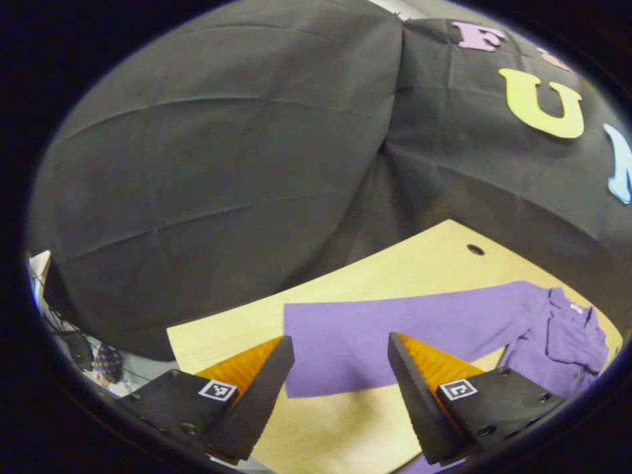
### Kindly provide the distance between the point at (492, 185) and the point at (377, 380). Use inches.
27.3 inches.

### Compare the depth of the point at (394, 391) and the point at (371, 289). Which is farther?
The point at (371, 289).

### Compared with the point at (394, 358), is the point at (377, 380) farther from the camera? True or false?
True.

